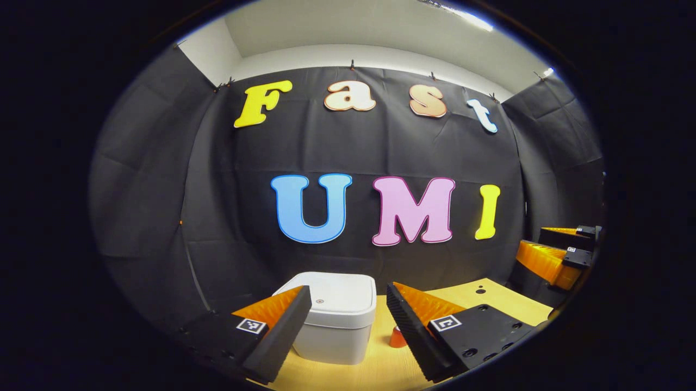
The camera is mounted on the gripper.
Prompt: Which is nearer in depth, the surface at (x=287, y=308) or the surface at (x=449, y=230)?
Response: surface at (x=287, y=308)

Prompt: Estimate how far from the lens the surface at (x=466, y=219) is. [mm] Just the number.
Response: 664

Prompt: how far away is the surface at (x=386, y=254) from the camera in this shot
[mm] Just the number.
Response: 687

Prompt: Is the surface at (x=395, y=259) at less than 1200 mm from the camera? Return a boolean.
Response: True

